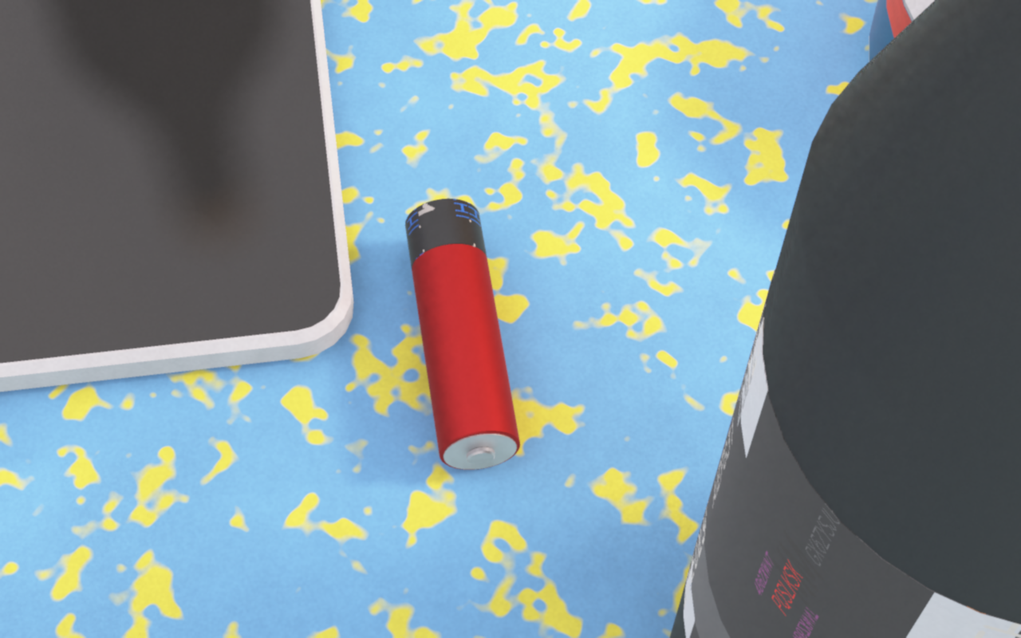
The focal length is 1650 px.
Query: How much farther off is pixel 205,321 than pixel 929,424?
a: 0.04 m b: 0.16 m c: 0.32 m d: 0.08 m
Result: b
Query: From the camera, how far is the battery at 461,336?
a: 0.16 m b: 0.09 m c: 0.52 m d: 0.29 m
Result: d
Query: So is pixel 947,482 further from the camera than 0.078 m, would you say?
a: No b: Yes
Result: b
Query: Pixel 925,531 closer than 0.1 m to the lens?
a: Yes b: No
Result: b
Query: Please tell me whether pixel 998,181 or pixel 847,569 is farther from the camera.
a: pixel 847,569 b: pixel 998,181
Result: a
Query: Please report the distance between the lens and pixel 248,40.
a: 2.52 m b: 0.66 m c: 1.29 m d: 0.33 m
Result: d
